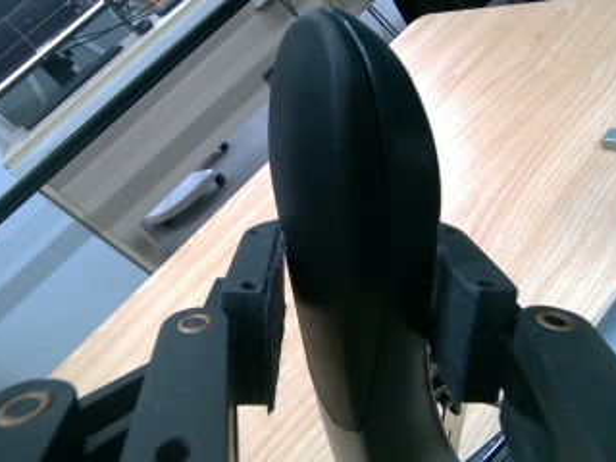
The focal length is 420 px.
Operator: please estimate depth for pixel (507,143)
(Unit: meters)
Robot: 0.376 meters
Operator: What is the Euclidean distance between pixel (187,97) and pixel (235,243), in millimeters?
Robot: 1132 millimeters
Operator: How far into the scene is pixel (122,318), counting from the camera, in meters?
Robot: 0.550 meters
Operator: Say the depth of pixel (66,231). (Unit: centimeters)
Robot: 132.7 centimeters
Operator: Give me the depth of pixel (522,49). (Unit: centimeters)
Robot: 45.2 centimeters
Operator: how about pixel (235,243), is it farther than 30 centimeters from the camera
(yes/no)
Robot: yes
